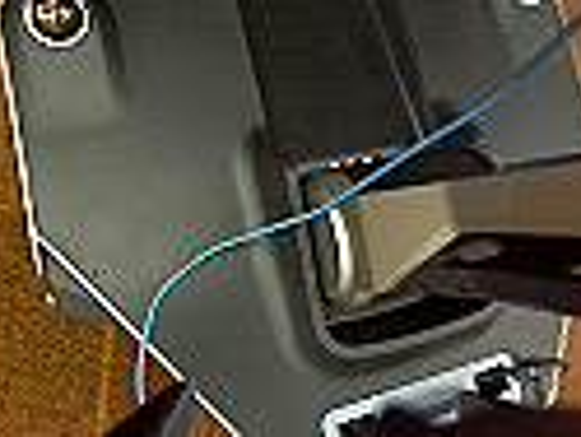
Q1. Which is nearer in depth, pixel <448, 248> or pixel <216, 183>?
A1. Pixel <448, 248>

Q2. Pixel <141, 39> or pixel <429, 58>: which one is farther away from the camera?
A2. Pixel <429, 58>

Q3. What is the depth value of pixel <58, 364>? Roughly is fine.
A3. 60 cm

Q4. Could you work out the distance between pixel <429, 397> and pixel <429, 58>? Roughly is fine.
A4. 37 cm

